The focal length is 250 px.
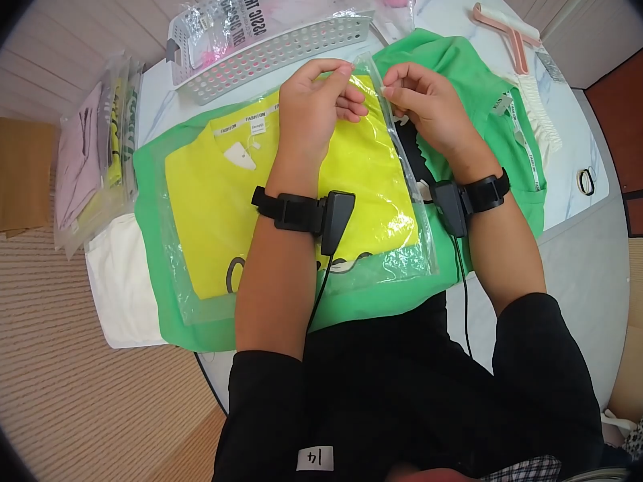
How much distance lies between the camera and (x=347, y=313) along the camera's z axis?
0.30m

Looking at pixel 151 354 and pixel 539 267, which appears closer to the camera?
pixel 539 267

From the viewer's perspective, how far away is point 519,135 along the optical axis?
0.25m

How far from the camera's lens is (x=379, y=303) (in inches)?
11.71

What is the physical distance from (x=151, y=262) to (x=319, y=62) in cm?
37.1

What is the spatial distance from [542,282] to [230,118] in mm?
474

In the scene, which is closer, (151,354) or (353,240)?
(353,240)

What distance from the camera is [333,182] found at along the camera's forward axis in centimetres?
29.7

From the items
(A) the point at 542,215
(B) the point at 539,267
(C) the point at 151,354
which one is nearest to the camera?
(B) the point at 539,267

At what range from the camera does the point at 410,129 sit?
29.4cm

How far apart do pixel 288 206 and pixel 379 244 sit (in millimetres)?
117

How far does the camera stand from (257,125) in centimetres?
29.5

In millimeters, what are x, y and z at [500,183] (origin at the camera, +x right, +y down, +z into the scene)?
(199, -64, 219)

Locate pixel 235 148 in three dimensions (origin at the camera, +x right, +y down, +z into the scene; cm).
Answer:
(-11.6, -12.4, 30.4)

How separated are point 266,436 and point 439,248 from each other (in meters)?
0.29

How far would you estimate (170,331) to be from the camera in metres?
0.33

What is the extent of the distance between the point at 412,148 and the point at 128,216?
454 millimetres

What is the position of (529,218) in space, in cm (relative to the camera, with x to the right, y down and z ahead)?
(30.6, -3.2, 27.0)

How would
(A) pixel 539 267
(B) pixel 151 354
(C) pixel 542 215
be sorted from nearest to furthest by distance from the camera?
1. (A) pixel 539 267
2. (C) pixel 542 215
3. (B) pixel 151 354

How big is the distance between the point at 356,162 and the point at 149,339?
43.4 cm

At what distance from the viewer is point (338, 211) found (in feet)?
0.83

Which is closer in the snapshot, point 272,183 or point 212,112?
point 272,183

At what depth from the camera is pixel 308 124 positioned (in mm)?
212
